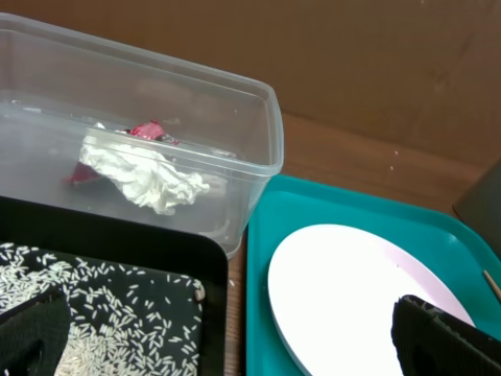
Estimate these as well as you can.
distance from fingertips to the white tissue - 19.2 cm
